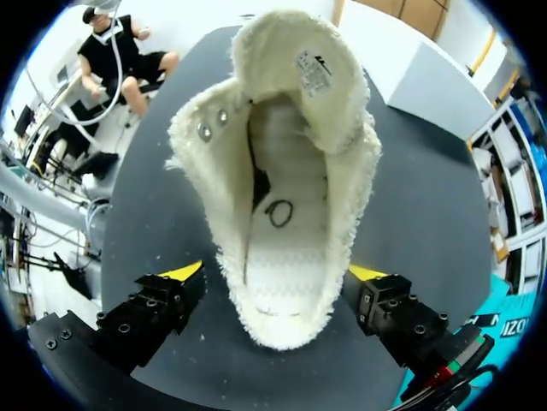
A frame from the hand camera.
Identify the one closer to the camera: the spot at pixel (165, 288) or the shoe at (282, 171).
The spot at pixel (165, 288) is closer.

Distance from the spot at pixel (409, 178) to the shoe at (282, 171)?
I get 16.4 cm.

Using depth, how far is the spot at pixel (165, 288) from the spot at pixel (309, 158)?
approx 15.8 cm

How far into the scene is the spot at pixel (309, 158), counting from the camera?
17.0 cm, roughly.

Which is nearer in depth, the spot at pixel (409, 178) or the spot at pixel (219, 336)?
That would be the spot at pixel (219, 336).

How far is the spot at pixel (226, 125) from where the picture was taken?
It's about 10.1 cm away.

